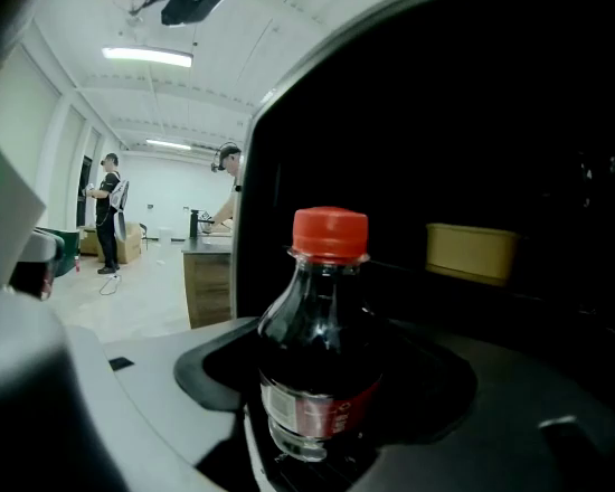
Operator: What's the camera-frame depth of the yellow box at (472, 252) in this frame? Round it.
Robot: Roughly 5 inches.
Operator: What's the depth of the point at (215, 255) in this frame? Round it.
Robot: Roughly 30 inches.
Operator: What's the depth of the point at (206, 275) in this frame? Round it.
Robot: Roughly 29 inches.
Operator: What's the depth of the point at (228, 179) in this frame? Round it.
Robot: Roughly 220 inches.
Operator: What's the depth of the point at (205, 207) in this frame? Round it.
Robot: Roughly 211 inches.
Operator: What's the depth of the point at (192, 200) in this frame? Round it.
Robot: Roughly 201 inches.
